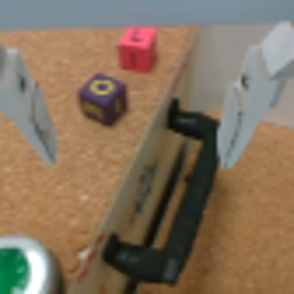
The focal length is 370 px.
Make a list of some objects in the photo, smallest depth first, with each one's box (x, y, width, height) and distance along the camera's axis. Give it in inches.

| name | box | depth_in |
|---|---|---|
| silver green can | [0, 234, 63, 60] | 10.0 |
| purple letter cube | [80, 74, 46, 52] | 13.7 |
| red letter cube | [119, 28, 39, 46] | 15.7 |

